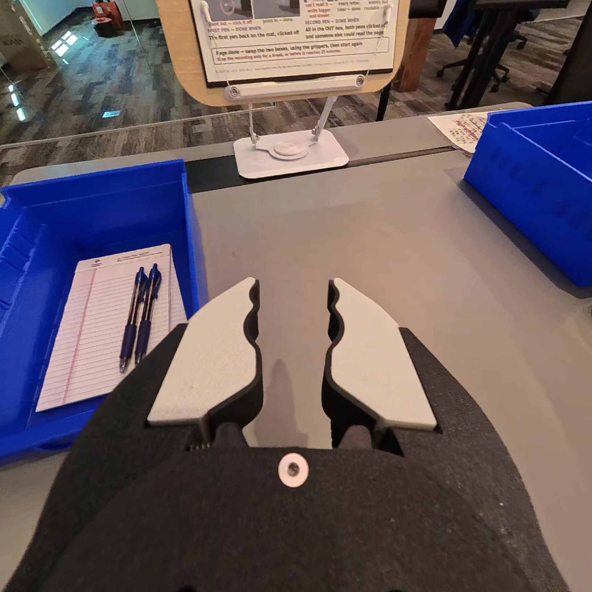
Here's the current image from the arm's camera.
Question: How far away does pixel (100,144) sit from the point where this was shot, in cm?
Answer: 212.1 centimetres

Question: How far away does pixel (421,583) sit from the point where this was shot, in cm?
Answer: 3.7 centimetres

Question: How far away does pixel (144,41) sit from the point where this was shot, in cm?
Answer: 414.9 centimetres

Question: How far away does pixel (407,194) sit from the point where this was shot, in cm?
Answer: 44.5 centimetres

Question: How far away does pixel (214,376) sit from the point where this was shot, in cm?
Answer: 7.3 centimetres

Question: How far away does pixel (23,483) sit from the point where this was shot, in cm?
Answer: 21.8 centimetres

